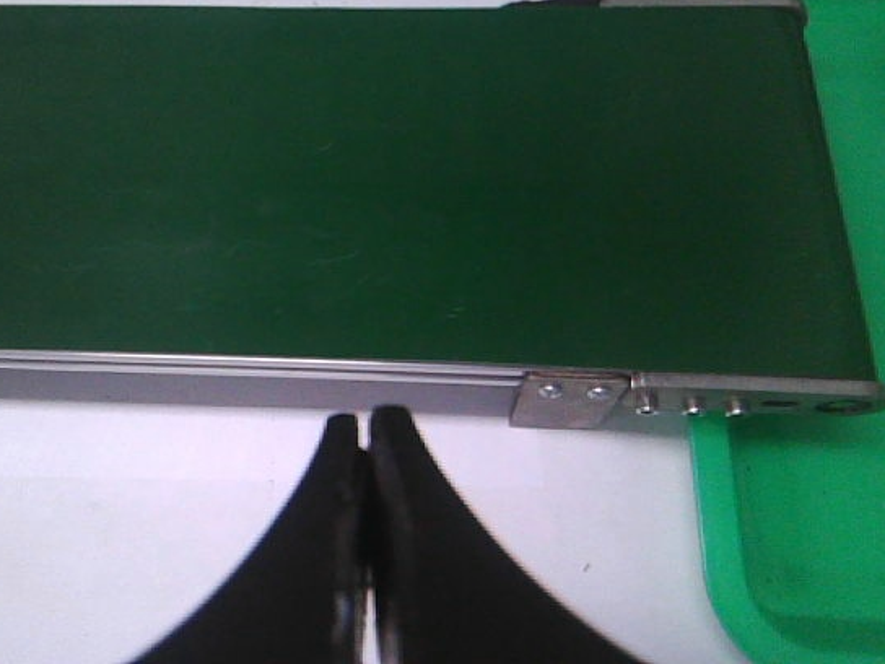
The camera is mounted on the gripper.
- How far the fingers are from the green tray at (793,489) (cm)? Round it. Just the number.
= 26
